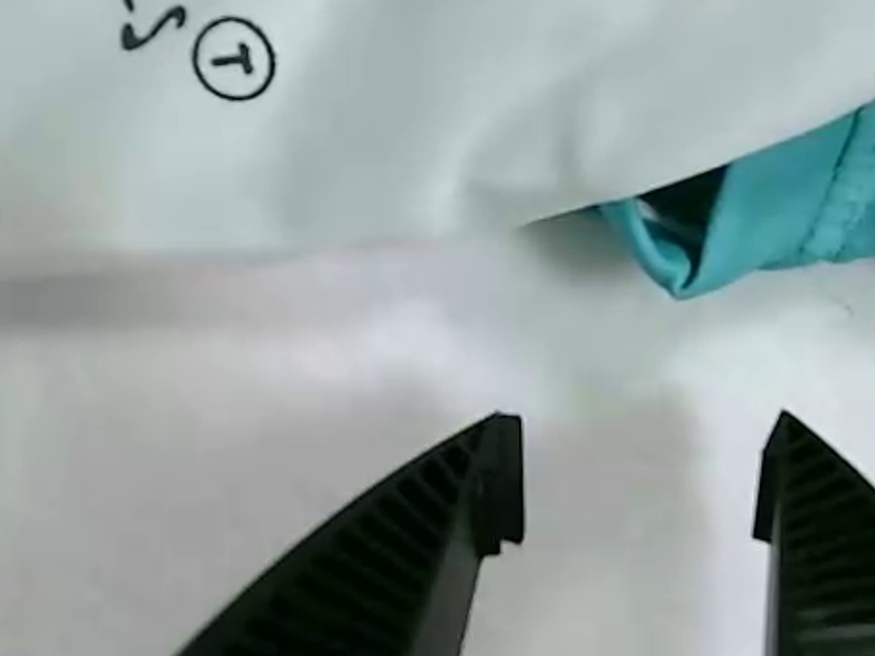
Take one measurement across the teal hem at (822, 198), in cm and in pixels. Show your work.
Actual span ~ 2.3 cm
Endpoints: (796, 136), (849, 260)
Span in the image = sqrt((849 - 796)**2 + (260 - 136)**2) = 135 px
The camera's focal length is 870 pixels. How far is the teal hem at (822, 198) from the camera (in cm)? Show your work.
Distance = focal length * actual span / span in the image = 870 * 2.3 / 135 = 14.8 cm
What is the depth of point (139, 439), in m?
0.146
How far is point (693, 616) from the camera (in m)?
0.137
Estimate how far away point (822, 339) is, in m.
0.144
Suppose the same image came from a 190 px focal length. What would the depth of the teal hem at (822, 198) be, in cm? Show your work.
Distance = focal length * actual span / span in the image = 190 * 2.3 / 135 = 3.2 cm
